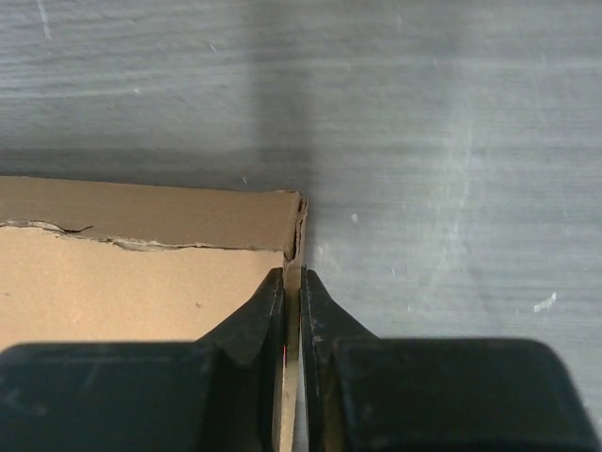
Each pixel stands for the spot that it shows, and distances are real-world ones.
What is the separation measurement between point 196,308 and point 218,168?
0.075 metres

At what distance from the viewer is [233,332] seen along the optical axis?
0.083 metres

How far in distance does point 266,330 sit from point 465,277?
12.7 centimetres

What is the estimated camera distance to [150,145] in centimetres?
16.8

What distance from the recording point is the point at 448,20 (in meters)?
0.136

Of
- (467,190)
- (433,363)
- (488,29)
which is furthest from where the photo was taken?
(467,190)

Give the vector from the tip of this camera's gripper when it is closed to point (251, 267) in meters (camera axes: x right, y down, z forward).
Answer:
(-0.019, 0.000, 0.030)

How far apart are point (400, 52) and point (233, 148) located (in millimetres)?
79

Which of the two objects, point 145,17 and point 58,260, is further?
point 58,260

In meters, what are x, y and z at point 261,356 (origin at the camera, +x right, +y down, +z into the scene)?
(-0.006, 0.022, 0.065)

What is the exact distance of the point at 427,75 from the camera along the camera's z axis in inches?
5.70

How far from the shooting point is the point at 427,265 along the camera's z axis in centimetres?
17.7

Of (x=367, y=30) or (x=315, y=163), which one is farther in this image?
(x=315, y=163)

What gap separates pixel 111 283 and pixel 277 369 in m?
0.129

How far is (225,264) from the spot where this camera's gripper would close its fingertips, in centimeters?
4.4

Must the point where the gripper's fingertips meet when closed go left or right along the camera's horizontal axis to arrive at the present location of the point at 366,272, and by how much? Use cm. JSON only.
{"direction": "right", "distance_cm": 3.7}

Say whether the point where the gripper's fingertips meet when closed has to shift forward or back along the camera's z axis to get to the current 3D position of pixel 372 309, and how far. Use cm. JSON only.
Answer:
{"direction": "forward", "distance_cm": 4.0}

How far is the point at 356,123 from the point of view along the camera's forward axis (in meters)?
0.155

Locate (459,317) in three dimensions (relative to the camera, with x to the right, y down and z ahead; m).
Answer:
(0.083, 0.044, 0.186)

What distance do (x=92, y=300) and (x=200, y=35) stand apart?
144 millimetres

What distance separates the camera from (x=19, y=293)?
20.0 centimetres

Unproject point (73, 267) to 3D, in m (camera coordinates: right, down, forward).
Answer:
(-0.115, 0.019, 0.189)

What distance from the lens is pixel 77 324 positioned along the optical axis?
205 mm

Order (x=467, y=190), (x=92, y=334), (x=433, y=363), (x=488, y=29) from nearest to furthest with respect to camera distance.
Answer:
1. (x=433, y=363)
2. (x=488, y=29)
3. (x=467, y=190)
4. (x=92, y=334)

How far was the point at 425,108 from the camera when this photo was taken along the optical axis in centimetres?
15.0

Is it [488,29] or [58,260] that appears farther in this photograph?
[58,260]
